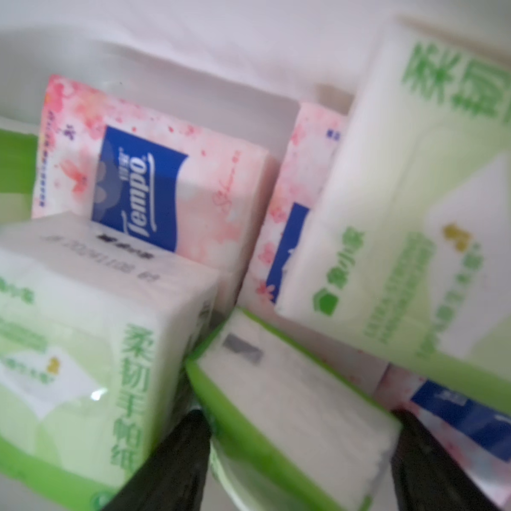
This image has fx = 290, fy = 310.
Question: Work out how much the end effector should move sideways and vertically to point at the tilted green packet at pixel (287, 394). Answer in millimetres. Return JSON. Count right and down as positive.
Answer: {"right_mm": -3, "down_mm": -24}

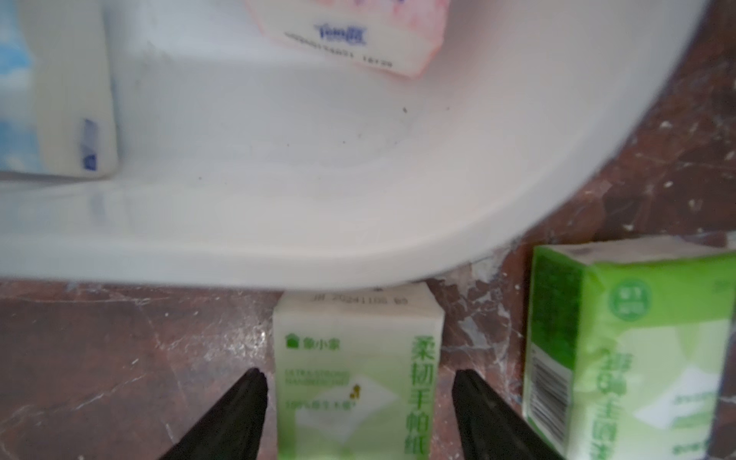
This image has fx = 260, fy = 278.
Question: Work out how much the end effector should move sideways and vertically to point at the green-and-white packet. Answer in millimetres. Return JSON. Use signs: + is right and down.
Answer: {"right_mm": -3, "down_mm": -21}

